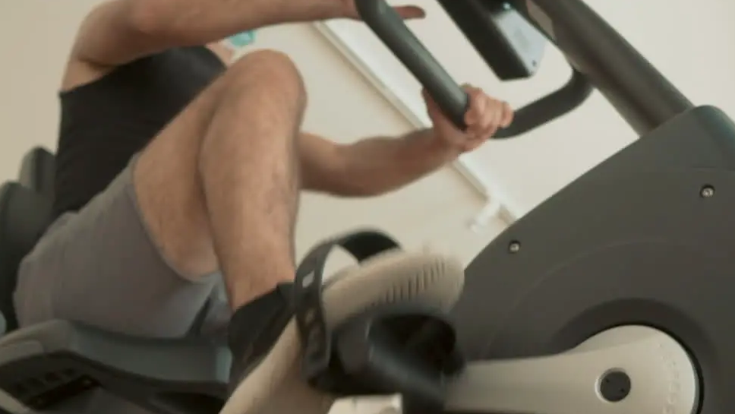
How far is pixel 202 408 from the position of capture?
3.15ft

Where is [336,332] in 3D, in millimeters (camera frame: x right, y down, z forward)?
(-22, 90, 661)

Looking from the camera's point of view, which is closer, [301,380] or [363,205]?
[301,380]

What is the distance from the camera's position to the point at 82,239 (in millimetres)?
1047

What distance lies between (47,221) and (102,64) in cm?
27

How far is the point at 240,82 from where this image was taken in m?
0.99

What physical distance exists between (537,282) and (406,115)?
1427 mm

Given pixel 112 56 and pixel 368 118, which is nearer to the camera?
pixel 112 56

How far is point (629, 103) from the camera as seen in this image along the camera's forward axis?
2.67 ft

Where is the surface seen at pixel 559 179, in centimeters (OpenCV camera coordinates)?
(46, -7, 222)

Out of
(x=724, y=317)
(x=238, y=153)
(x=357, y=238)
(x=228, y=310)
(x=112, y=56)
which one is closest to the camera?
(x=724, y=317)

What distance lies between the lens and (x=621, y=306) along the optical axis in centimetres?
66

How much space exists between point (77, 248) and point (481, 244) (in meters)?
1.57

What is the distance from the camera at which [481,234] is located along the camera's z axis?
7.92ft

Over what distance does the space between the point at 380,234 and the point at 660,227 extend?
0.22 metres

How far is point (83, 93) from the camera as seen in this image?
4.42ft

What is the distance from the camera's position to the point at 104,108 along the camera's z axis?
52.7 inches

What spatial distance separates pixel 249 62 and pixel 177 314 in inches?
11.5

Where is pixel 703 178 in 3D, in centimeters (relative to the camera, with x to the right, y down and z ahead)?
(24, -2, 68)

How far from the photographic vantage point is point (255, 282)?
82cm

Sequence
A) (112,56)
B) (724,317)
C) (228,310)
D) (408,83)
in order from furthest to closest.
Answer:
1. (408,83)
2. (112,56)
3. (228,310)
4. (724,317)

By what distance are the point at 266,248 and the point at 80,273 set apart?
0.97 ft
